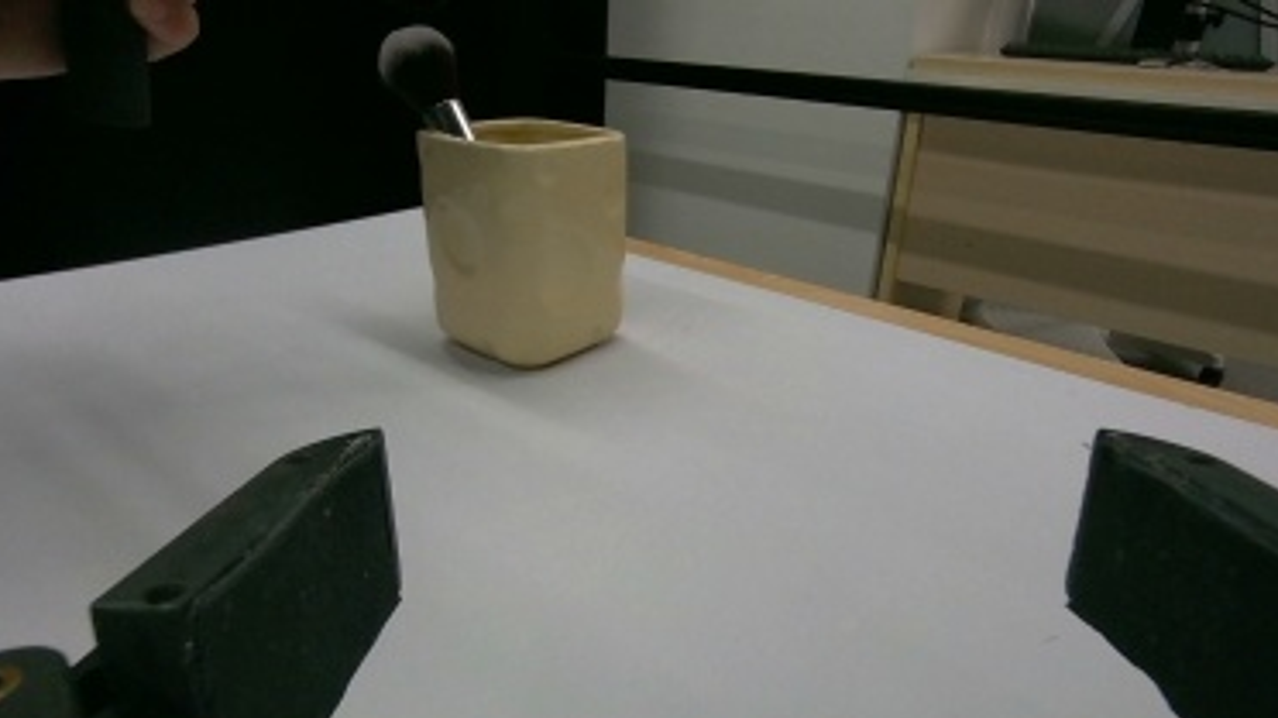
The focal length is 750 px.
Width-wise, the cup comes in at 9.9 cm.
